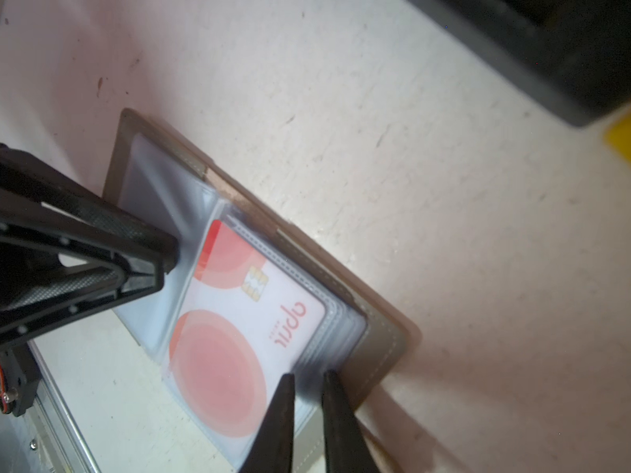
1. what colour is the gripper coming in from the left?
the gripper on the left is black.
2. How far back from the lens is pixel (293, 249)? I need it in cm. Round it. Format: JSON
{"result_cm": 10}
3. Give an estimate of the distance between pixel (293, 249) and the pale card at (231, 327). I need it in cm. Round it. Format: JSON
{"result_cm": 4}
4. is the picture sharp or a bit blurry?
a bit soft and blurry
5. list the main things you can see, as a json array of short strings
["black gripper", "white card with red circles and a chip", "clear plastic sleeve", "brown card holder", "pale tabletop", "black object at the top right", "yellow object at the right edge"]
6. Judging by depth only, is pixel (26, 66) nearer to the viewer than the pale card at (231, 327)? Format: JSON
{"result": false}
